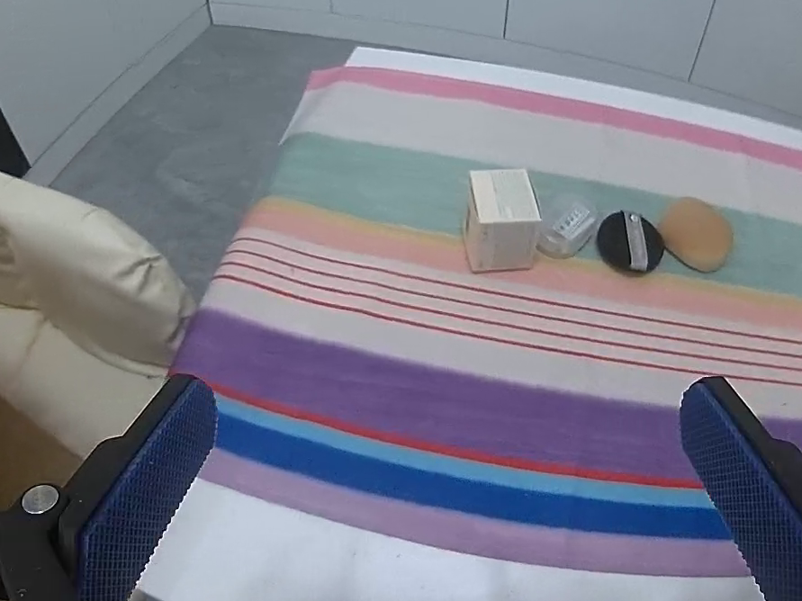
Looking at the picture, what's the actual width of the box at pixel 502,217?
Approx. 48 mm.
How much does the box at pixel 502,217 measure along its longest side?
Approx. 69 mm.
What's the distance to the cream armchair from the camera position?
Approx. 352 mm.
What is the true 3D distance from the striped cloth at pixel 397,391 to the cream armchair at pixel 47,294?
Approx. 290 mm.
